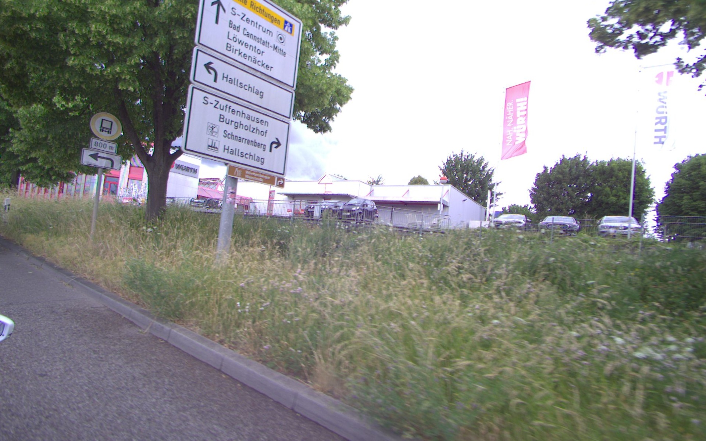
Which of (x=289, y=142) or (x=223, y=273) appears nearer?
(x=223, y=273)

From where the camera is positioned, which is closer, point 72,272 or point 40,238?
point 72,272

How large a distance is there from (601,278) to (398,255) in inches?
129

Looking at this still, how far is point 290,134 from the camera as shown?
287 inches

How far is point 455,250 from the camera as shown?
682cm

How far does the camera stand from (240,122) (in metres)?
6.51

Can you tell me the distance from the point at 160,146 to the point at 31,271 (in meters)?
4.39

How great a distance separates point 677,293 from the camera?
505 cm

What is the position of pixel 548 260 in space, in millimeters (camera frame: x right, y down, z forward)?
(2977, 452, 5584)

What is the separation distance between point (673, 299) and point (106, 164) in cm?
1089

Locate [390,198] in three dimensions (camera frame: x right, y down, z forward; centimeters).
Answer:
(410, -351, 4163)

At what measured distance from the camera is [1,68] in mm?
8114

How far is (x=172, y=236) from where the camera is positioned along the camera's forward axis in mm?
9021

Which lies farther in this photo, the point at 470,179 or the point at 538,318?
the point at 470,179

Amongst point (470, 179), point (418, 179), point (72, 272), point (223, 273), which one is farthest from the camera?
point (418, 179)

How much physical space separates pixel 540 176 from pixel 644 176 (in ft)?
38.0

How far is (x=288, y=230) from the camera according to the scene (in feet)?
30.5

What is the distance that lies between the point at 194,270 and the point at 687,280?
23.2 feet

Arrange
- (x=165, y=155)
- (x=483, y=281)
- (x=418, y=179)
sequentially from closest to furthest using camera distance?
1. (x=483, y=281)
2. (x=165, y=155)
3. (x=418, y=179)

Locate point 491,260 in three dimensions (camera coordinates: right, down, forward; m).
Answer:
(2.48, 0.53, 6.59)

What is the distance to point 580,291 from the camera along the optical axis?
566 cm

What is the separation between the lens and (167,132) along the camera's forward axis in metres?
10.3

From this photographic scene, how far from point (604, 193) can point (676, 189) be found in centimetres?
1253
